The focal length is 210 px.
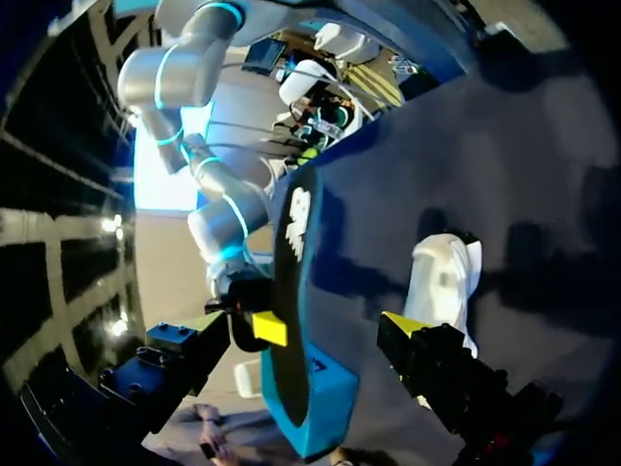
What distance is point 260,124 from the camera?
6.730ft

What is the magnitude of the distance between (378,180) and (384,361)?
40.3 cm

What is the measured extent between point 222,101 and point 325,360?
2387mm

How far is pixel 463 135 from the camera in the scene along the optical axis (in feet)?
0.87

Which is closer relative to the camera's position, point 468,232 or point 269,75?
point 468,232

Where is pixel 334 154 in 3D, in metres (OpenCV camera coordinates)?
(0.074, -0.239, 0.612)

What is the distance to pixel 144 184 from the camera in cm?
137.3

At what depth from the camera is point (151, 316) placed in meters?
1.85

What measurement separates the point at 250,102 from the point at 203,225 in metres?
2.19

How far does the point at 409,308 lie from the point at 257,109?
7.869 feet

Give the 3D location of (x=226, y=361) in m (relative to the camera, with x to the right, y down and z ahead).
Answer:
(-0.998, 1.528, 2.059)

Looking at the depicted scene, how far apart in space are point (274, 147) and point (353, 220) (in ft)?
6.21

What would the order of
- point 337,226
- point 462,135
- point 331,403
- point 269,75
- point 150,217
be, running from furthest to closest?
point 269,75
point 150,217
point 337,226
point 331,403
point 462,135

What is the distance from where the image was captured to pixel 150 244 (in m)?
1.79

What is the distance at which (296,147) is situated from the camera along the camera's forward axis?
87.19 inches

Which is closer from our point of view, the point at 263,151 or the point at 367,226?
the point at 367,226

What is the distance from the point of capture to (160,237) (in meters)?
1.84

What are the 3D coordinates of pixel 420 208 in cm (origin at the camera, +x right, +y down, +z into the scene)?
(20.5, -4.6, 35.5)

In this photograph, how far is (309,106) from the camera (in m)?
1.09

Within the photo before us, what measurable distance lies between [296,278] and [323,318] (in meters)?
0.50

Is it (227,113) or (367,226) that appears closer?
(367,226)

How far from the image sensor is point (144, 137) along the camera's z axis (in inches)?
45.54

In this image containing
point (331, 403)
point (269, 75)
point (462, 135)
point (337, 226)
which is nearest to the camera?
point (462, 135)
